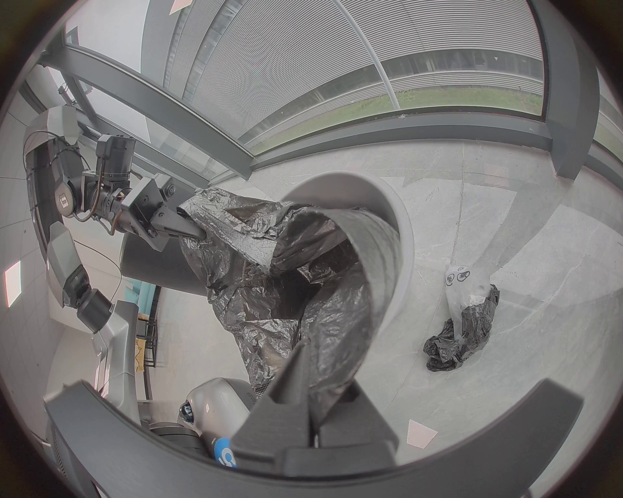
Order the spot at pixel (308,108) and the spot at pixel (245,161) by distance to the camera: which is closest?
The spot at pixel (308,108)
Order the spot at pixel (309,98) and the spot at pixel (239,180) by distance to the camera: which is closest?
The spot at pixel (309,98)
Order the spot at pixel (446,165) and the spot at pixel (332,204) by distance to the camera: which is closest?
The spot at pixel (332,204)
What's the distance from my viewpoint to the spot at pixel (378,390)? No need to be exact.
0.27 m
